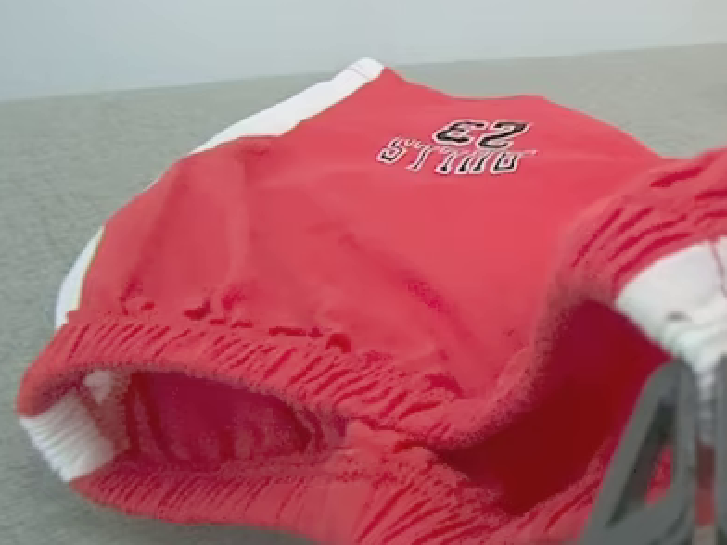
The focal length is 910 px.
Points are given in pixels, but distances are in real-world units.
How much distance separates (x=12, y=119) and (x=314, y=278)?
0.226m

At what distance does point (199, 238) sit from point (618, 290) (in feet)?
0.564

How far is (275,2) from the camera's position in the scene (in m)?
0.654

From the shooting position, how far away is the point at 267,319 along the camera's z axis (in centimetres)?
23.1

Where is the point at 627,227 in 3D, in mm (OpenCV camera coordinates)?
(34, -7, 117)

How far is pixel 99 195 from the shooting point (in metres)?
0.369

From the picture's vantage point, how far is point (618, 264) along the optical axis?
0.113 meters

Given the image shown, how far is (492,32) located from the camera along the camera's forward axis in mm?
741

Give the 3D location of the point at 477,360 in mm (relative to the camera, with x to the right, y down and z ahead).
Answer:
(25, 20, 213)

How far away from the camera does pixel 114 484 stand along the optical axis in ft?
0.782

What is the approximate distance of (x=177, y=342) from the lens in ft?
0.729

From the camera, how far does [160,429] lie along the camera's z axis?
0.238 meters

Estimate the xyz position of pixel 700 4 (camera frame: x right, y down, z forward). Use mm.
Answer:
(309, -261, 831)

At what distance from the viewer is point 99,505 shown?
0.809 ft
